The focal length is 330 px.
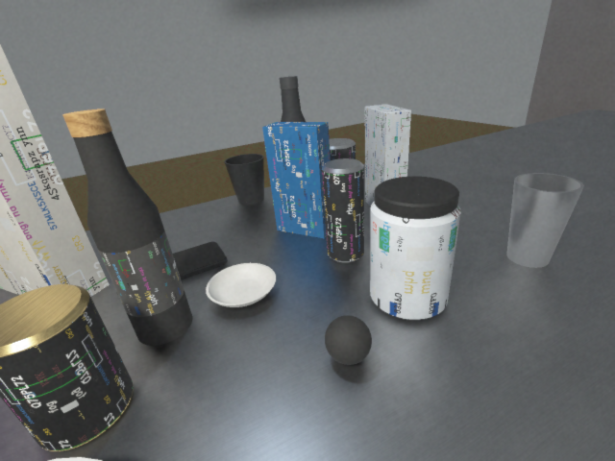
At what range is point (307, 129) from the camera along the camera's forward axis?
0.44 meters

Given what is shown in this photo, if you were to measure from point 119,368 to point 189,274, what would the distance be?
185mm

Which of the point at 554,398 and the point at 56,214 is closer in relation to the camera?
the point at 554,398

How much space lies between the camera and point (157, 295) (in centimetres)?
32.1

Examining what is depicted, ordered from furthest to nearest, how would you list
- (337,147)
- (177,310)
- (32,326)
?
(337,147) → (177,310) → (32,326)

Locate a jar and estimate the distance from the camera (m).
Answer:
[413, 245], 0.299 m

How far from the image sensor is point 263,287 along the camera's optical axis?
1.348 ft

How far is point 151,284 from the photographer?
31.4cm

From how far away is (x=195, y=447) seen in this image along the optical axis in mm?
248

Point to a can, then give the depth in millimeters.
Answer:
[344, 208], 410 millimeters

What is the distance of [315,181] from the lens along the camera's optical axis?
0.48m

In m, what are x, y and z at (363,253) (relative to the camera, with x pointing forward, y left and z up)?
(0.459, -0.079, -0.032)

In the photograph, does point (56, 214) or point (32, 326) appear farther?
point (56, 214)

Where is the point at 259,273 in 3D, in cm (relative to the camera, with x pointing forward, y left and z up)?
(43.0, 6.3, -5.6)

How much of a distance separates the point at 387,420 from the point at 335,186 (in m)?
0.25

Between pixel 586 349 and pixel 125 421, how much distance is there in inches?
16.10

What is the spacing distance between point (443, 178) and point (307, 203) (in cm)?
37.2

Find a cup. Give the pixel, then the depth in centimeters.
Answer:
[540,216], 37.2 centimeters

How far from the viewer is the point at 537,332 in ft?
1.04

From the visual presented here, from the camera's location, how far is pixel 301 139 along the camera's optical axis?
45.6 cm
